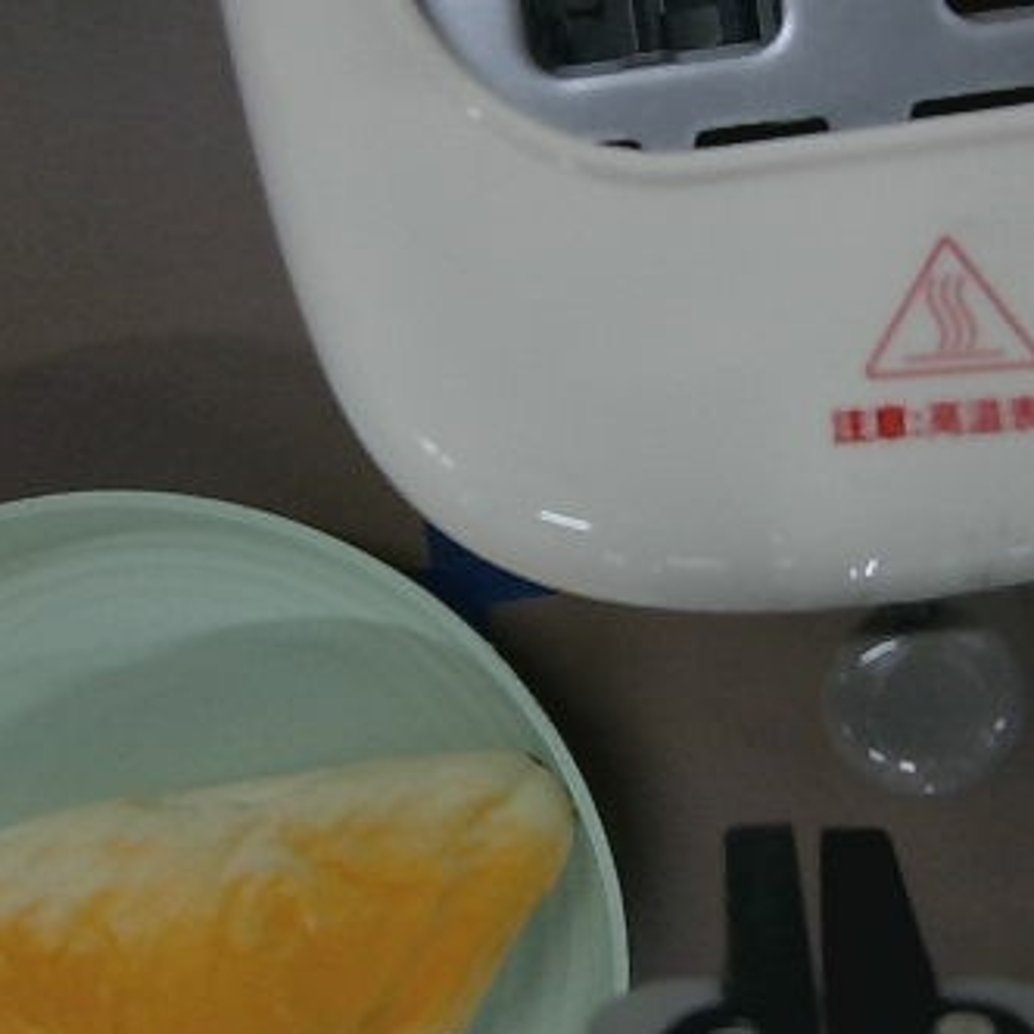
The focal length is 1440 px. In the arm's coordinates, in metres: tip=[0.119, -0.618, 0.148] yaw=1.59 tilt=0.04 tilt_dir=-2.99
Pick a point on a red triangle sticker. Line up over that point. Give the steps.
Red triangle sticker: at (957, 313)
Spot straight below the gripper: (761, 633)
Error right in the picture: about 0.015 m
Error up in the picture: about 0.068 m
Picture right, in the arm's axes = (cos(yaw), sin(yaw)) = (cos(1.59), sin(1.59)) = (-0.019, 1.000)
Picture up, in the arm's axes = (-sin(yaw), cos(yaw)) = (-1.000, -0.019)
Move = error right * picture right + error up * picture up = 0.015 * (-0.019, 1.000) + 0.068 * (-1.000, -0.019) = (-0.068, 0.014) m
New position = tip + move = (0.119, -0.618) + (-0.068, 0.014) = (0.051, -0.604) m
Distance to move = sqrt((-0.068)^2 + 0.014^2) = 0.069 m
Lined up already (within 0.02 m)? 0.069 >= 0.02, so no
